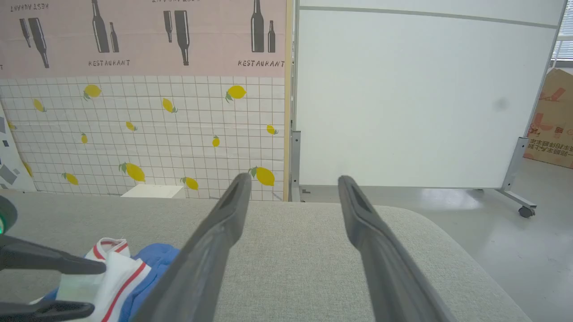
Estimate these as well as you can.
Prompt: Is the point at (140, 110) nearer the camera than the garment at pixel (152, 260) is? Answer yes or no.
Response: No

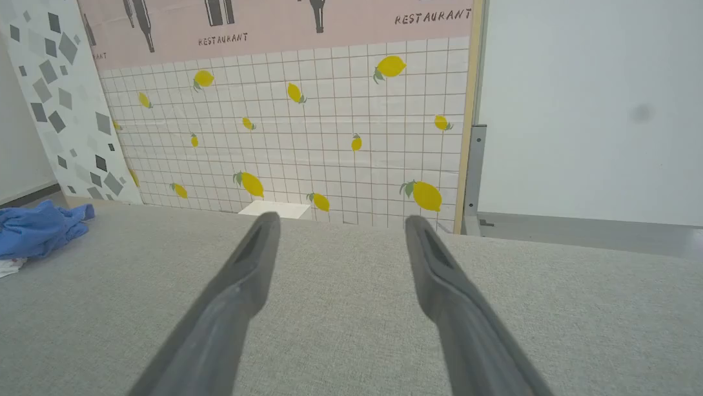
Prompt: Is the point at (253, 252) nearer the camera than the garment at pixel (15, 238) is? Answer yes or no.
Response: Yes

